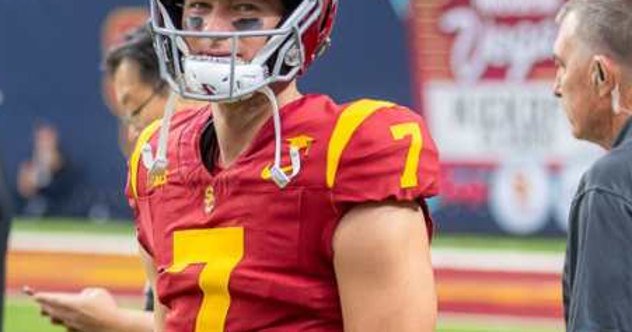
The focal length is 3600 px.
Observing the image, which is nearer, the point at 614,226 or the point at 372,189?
the point at 372,189

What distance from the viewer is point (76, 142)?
161ft

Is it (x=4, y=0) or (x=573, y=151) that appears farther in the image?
(x=4, y=0)

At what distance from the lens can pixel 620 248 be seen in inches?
309

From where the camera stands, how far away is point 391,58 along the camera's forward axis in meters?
44.3

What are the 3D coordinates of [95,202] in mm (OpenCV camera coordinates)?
(-3000, 496, 49018)

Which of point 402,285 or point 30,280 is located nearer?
point 402,285

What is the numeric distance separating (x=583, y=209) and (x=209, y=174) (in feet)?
6.10

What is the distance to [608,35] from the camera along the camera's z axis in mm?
8264

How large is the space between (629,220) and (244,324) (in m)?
1.85

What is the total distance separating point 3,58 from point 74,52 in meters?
1.58

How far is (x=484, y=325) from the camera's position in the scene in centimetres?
3030

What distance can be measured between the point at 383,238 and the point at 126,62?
412 centimetres

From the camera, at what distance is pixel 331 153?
6.07m

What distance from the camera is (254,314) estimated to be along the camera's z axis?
622cm

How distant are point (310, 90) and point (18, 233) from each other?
16.4 feet

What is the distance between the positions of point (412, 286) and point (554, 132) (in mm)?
34916

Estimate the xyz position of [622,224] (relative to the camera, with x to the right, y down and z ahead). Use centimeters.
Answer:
(67, 13, 789)

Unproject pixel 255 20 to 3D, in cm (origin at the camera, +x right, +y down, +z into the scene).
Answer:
(-10, -25, 626)

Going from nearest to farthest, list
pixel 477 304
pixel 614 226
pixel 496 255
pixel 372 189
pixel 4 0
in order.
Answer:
pixel 372 189
pixel 614 226
pixel 477 304
pixel 496 255
pixel 4 0

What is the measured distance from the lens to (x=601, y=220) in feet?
26.1

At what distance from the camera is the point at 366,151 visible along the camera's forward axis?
6059mm

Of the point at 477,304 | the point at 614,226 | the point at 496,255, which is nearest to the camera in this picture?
the point at 614,226
